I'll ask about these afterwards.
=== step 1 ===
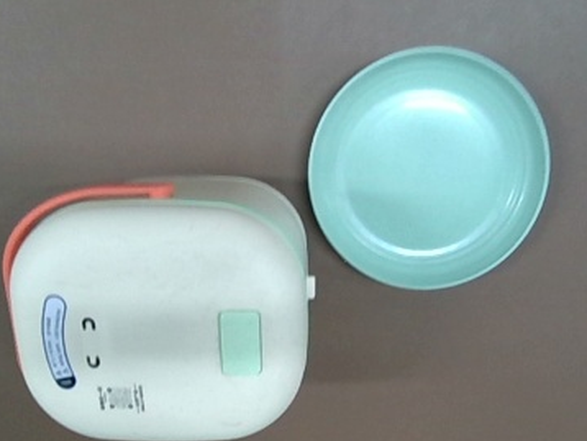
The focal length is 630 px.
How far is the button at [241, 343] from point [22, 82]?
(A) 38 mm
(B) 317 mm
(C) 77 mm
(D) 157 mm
(B) 317 mm
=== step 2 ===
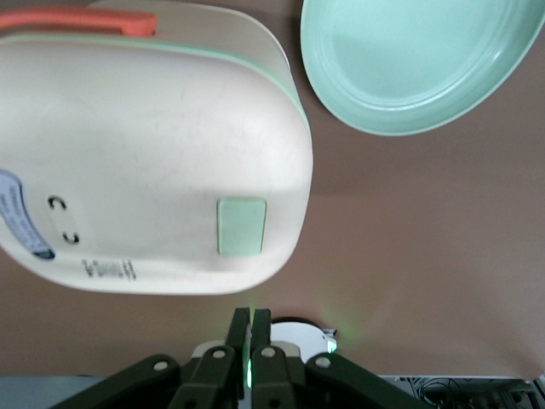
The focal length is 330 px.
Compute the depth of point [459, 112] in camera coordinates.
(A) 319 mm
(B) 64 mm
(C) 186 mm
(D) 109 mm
(A) 319 mm
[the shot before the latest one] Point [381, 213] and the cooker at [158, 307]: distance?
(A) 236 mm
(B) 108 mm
(A) 236 mm
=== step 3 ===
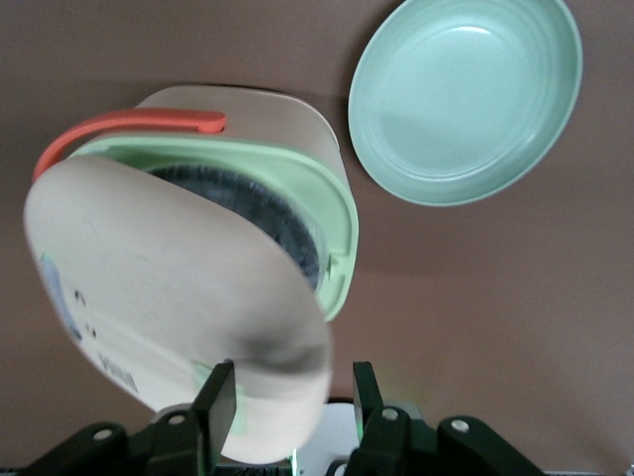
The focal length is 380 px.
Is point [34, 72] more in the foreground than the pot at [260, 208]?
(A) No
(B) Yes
(A) No
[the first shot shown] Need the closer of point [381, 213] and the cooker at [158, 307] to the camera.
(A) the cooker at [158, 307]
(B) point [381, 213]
(A) the cooker at [158, 307]
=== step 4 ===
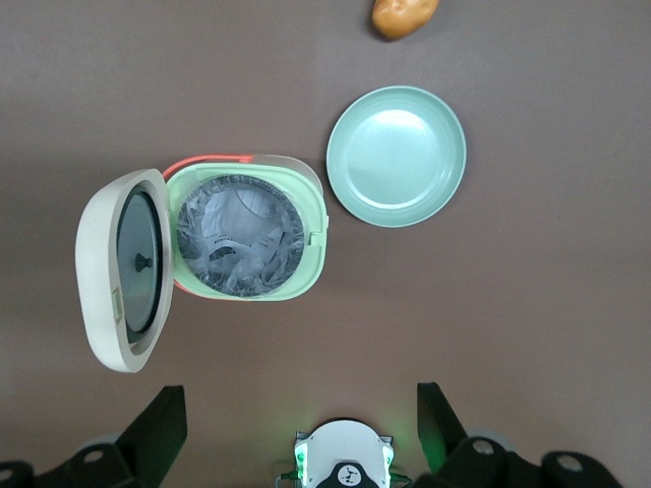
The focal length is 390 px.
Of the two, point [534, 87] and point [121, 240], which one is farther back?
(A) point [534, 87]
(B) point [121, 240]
(A) point [534, 87]
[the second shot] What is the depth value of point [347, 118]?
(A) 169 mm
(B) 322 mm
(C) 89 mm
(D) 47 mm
(B) 322 mm
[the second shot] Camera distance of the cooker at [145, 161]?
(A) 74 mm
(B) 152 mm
(B) 152 mm
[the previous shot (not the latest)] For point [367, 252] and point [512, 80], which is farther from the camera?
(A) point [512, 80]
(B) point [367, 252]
(B) point [367, 252]
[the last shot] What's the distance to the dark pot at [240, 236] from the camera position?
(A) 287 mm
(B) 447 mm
(B) 447 mm
